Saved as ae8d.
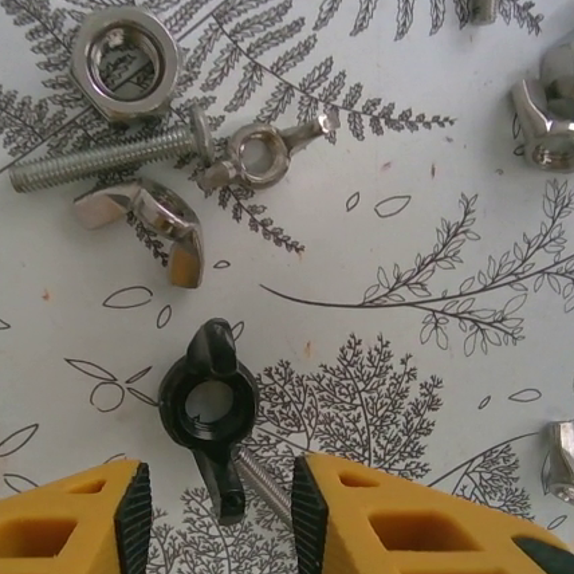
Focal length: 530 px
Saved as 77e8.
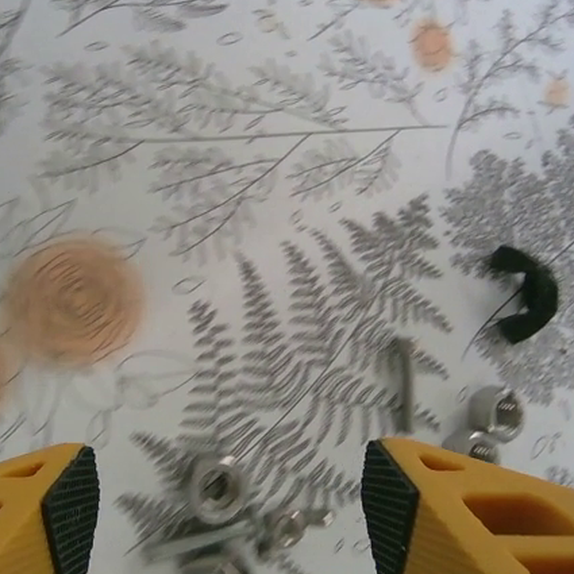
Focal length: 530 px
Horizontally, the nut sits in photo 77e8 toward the right.
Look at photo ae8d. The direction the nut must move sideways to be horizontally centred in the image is right.
